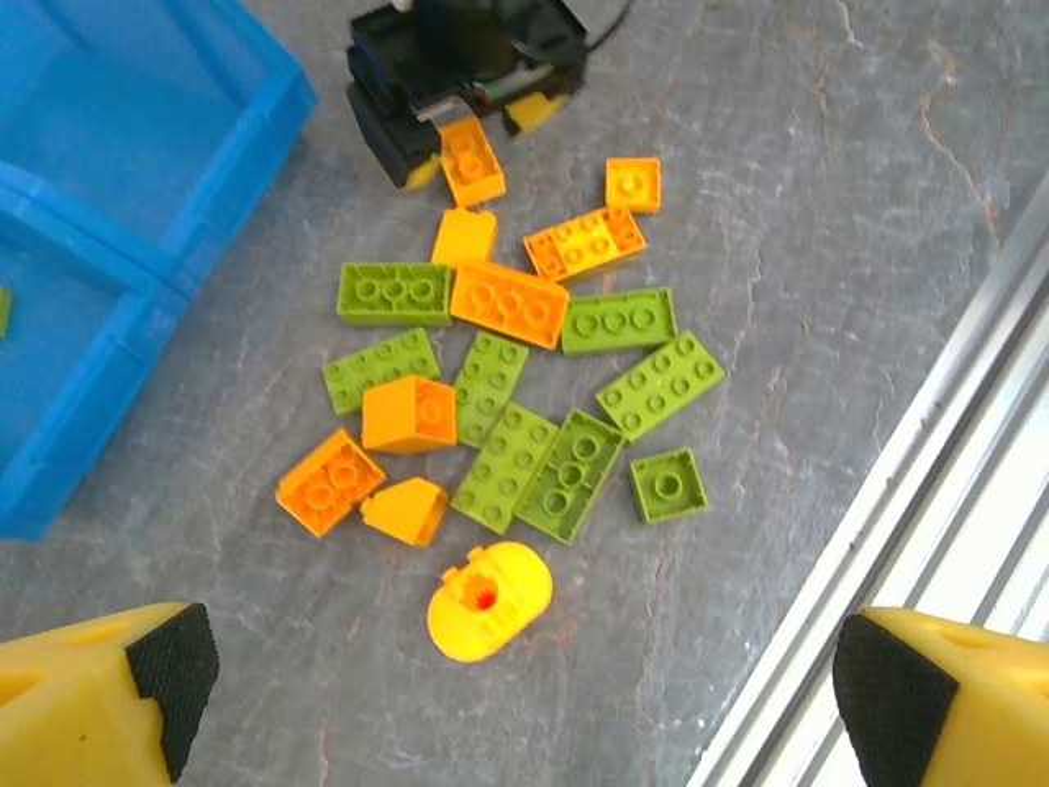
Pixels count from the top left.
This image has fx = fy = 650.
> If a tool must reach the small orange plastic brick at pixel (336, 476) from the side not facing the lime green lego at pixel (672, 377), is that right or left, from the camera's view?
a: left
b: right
a: left
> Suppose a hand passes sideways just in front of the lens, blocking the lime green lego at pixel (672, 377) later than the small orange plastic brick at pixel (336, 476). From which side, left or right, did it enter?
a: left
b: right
a: left
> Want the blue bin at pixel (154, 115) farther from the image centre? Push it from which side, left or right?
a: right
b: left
a: right
